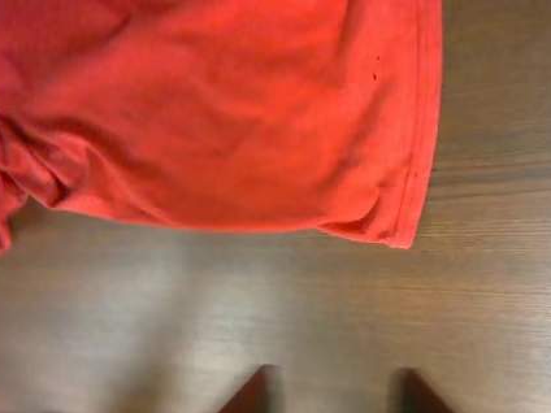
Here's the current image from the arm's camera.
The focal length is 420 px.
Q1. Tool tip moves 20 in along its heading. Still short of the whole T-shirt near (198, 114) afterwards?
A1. No.

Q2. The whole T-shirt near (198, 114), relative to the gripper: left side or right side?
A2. Left.

